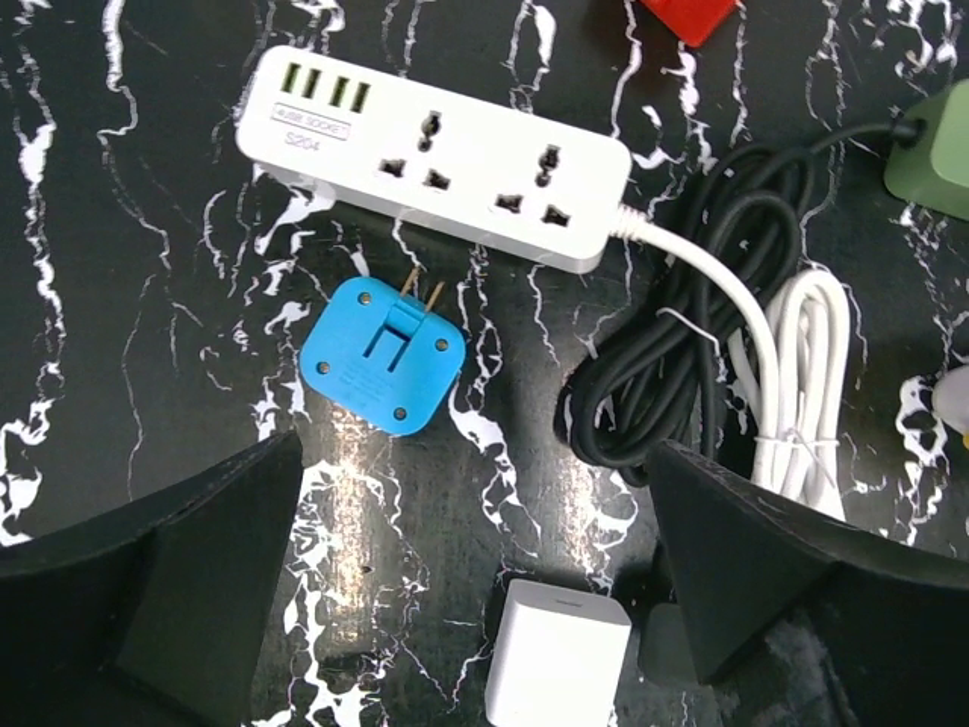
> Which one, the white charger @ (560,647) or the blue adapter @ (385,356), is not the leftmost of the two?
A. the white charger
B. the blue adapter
A. the white charger
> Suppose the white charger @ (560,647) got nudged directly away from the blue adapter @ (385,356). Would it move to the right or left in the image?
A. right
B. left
A. right
